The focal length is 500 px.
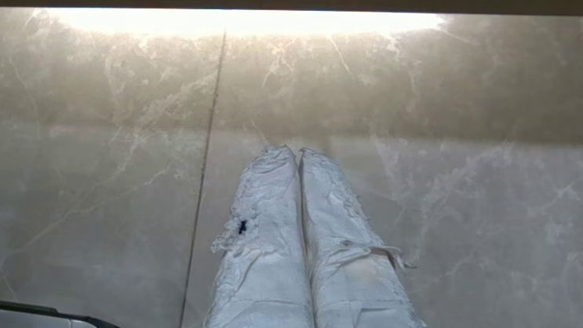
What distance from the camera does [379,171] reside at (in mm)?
768

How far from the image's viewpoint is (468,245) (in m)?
0.714

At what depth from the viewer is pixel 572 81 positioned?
801 millimetres

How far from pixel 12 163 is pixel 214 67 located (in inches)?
14.72

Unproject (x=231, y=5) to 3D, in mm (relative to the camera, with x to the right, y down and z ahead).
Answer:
(-78, -200, 642)

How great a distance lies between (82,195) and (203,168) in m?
0.200

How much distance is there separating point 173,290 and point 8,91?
0.469 metres

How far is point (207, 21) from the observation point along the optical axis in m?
0.893

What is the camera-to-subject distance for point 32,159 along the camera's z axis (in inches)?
31.58

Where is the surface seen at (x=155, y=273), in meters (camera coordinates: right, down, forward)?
(-0.204, 0.163, 0.729)

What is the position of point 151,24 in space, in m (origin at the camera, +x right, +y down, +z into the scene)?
(-0.250, -0.247, 0.891)

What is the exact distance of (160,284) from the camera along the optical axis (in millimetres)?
723

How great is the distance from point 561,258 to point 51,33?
899 millimetres

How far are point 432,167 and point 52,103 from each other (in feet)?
2.073

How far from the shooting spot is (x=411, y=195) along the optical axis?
74.9cm

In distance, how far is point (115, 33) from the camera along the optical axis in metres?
0.887

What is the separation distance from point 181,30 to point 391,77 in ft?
1.214

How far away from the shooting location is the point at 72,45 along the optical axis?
0.880 metres
